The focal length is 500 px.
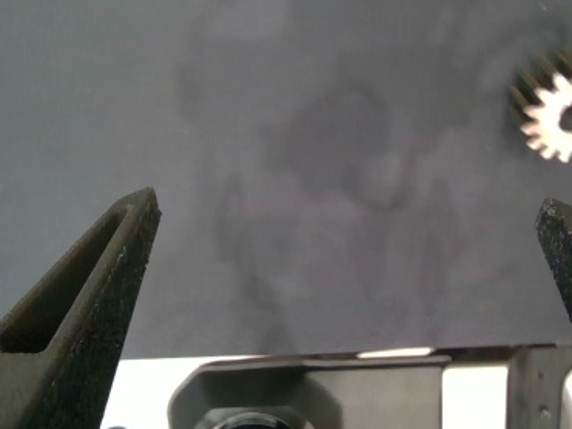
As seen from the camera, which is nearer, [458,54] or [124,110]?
[458,54]

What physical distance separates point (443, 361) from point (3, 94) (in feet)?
1.147

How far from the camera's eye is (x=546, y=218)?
0.385 ft

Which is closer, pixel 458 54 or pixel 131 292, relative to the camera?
pixel 131 292

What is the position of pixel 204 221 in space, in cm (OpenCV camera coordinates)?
(-4.3, 0.4, 27.1)

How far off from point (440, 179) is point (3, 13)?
20.8 cm

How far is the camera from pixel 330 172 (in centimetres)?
24.9

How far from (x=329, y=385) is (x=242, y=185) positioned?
21.8 cm

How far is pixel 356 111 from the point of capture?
0.229 metres

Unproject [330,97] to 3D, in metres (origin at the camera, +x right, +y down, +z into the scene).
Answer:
(0.020, -0.052, 0.226)

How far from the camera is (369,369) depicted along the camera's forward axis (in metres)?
0.398

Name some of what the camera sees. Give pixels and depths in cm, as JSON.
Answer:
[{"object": "smaller gear", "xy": [571, 107], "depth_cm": 20.7}]

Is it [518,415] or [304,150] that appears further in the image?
[518,415]

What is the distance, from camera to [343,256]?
0.281 metres

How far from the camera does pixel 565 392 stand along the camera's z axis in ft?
1.358

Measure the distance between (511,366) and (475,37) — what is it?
29.6 cm

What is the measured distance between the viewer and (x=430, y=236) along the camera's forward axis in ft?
0.883

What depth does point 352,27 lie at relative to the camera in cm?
20.7
